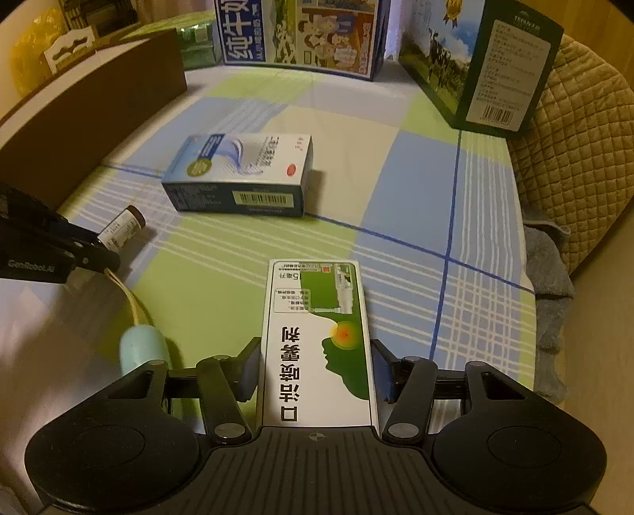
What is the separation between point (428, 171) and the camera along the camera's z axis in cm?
27.9

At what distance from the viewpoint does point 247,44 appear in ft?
1.275

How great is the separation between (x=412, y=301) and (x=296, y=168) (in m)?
0.131

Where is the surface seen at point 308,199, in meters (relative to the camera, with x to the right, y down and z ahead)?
(-0.008, -0.065, 0.254)

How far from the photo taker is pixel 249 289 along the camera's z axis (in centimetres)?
20.8

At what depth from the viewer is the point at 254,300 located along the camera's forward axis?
203 mm

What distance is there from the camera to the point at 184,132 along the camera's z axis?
31.5cm

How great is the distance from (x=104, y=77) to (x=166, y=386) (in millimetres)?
385

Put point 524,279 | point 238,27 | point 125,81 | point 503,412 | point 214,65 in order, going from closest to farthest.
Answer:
1. point 503,412
2. point 524,279
3. point 125,81
4. point 238,27
5. point 214,65

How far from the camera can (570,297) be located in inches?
17.61

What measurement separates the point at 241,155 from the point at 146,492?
0.235m

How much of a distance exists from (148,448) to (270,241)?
0.639 ft

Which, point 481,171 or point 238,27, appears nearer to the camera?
point 481,171

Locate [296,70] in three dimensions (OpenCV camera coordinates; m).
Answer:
(-0.034, -0.342, 0.412)

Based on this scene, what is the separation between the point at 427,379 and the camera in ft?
0.263

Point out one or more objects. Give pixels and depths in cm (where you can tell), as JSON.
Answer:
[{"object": "dark green carton", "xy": [491, 67], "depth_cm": 24.0}, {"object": "quilted cushion", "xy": [574, 150]}]

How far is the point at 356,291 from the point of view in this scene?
0.496 feet

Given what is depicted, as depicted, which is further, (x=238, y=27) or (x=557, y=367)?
(x=557, y=367)
